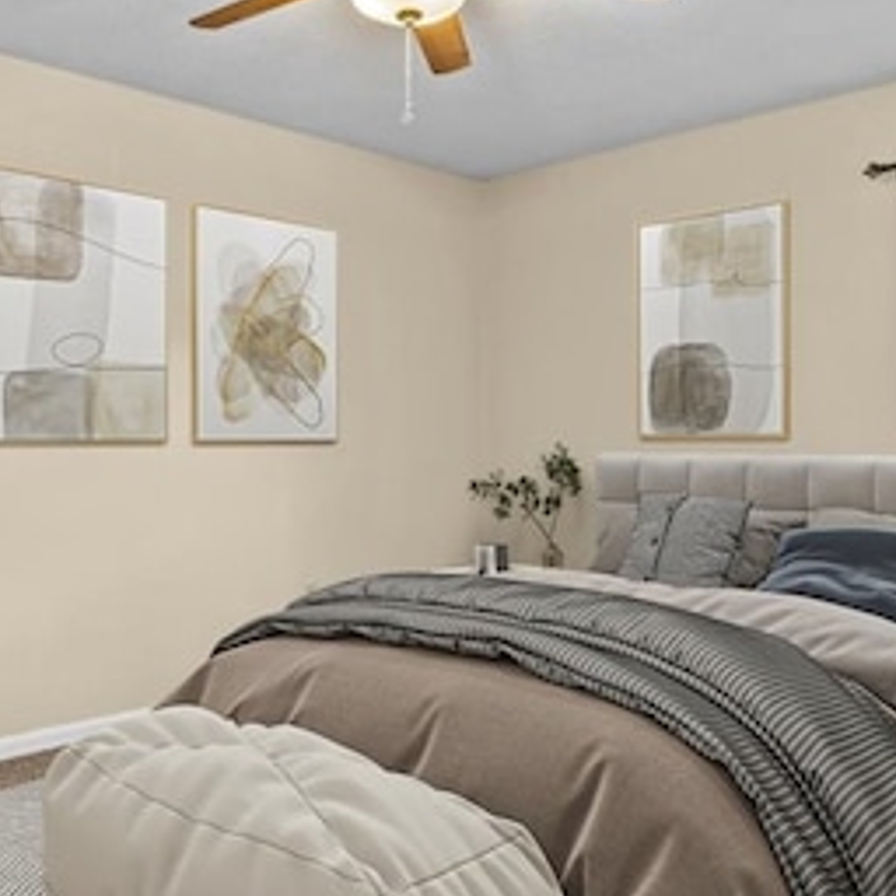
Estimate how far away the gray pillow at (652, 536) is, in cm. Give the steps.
Edges: (663, 493), (630, 579)
True size ~ 35.8 cm
Apparent size = sqrt((663 - 630)**2 + (579 - 493)**2) = 92 px
Focal length ~ 1100 px
Distance = focal length * true size / apparent size = 1100 * 35.8 / 92 = 428.0 cm
